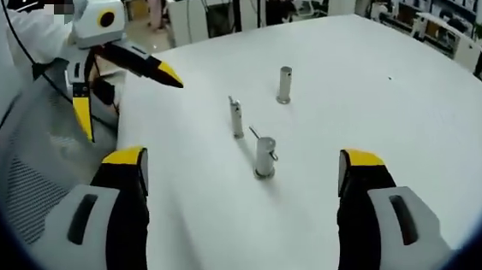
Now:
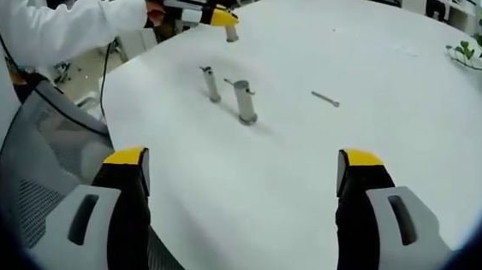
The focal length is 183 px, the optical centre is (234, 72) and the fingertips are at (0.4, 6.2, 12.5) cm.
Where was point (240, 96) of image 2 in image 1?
[261, 153]
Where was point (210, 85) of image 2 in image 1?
[234, 120]
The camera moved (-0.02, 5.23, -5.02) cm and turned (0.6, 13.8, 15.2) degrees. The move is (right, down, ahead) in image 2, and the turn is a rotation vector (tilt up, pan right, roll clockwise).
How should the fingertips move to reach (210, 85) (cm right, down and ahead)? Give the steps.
Match in image 1: (234, 120)
Lens distortion: small
Corrected for the turn = (234, 120) rotated by (-0.6, -13.8, -15.2) degrees = (203, 127)
Disparity in y = 127 - 85 = 42 px
Pixels from centre = 127 - 72 = 55 px
Depth = (focal length * move down - pixels from centre * move ahead) / disparity = (183 * 5.23 - 55 * (-5.02)) / 42 = (957.09 - (-276.1)) / 42 = 1233.19 / 42 = 29.4 cm
Right of the camera = (x - centre x) * depth / focal length = (210 - 234) * 29.4 / 183 = -3.9 cm
Down from the camera = (y - centre y) * depth / focal length = (85 - 72) * 29.4 / 183 = 2.1 cm
From the fingertips = (right, down, depth) - fingertips = (-3.9, 2.1, 29.4) - (0.4, 6.2, 12.5) = (-4.3, -4.1, 16.9) cm
If I closed now, would that point be between the fingertips? no
